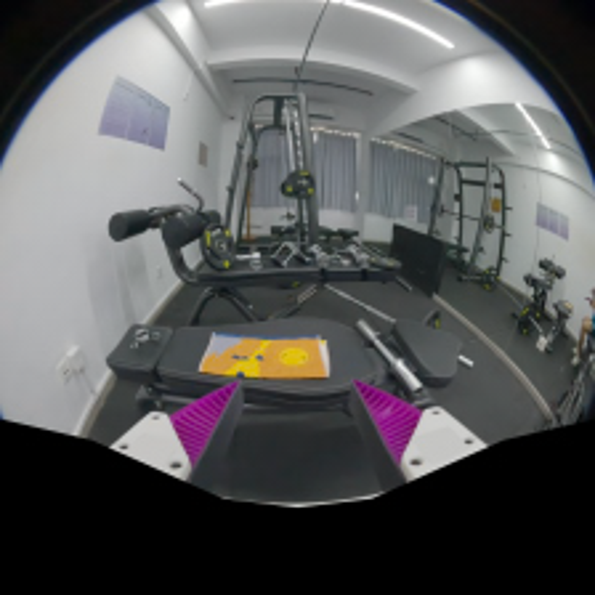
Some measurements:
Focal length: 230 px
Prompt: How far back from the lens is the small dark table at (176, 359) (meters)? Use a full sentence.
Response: Measured from the camera, the small dark table at (176, 359) is 0.63 meters away.

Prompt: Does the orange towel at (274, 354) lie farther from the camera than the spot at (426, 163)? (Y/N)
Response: N

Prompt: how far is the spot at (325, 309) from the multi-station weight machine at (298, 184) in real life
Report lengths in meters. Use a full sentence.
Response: As the crow flies, the multi-station weight machine at (298, 184) to the spot at (325, 309) is 1.32 meters.

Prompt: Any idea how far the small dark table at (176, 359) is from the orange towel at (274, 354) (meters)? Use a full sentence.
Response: Measured in 3D, the distance from the small dark table at (176, 359) to the orange towel at (274, 354) is 0.31 meters.

